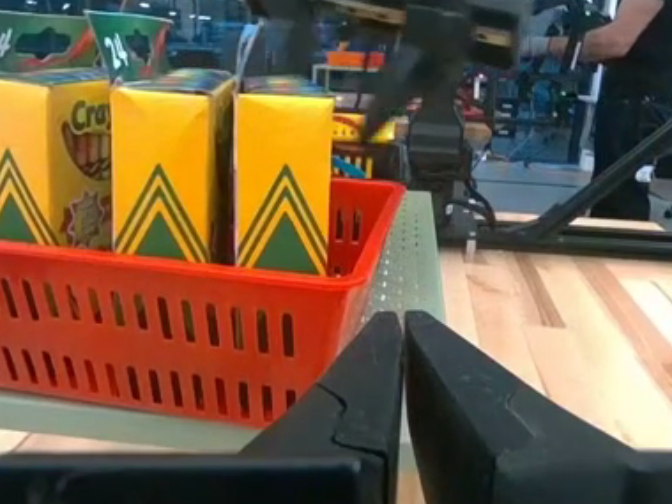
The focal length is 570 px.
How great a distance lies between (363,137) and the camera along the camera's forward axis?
0.33 metres

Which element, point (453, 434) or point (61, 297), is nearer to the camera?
point (453, 434)

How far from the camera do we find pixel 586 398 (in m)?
0.44

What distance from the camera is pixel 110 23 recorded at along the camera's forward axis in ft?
0.54

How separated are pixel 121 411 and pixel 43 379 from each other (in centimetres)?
2.7

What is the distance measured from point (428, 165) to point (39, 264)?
23.37 inches

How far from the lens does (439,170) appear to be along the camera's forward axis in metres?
0.71

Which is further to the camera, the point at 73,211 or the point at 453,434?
the point at 73,211

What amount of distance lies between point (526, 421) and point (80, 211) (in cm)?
16.8

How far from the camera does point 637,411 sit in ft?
1.40

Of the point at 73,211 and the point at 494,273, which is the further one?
the point at 494,273

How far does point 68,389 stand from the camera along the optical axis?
0.19 m

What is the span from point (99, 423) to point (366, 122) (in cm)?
20.8

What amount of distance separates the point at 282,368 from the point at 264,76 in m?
0.09

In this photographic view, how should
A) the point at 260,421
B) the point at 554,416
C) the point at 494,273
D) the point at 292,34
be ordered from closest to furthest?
the point at 554,416 → the point at 260,421 → the point at 292,34 → the point at 494,273

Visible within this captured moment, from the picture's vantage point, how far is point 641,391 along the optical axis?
450 mm

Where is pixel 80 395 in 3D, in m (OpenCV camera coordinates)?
(-0.082, 0.046, 0.188)

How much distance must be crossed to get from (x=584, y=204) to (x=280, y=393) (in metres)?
0.69

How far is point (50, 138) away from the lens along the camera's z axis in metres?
0.17

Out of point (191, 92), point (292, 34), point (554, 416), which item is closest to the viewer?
point (554, 416)

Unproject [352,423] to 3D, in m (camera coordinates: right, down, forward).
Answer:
(0.002, 0.019, 0.064)

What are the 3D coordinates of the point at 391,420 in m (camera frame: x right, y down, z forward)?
(0.006, 0.019, 0.066)

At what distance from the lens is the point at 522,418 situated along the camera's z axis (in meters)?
0.07
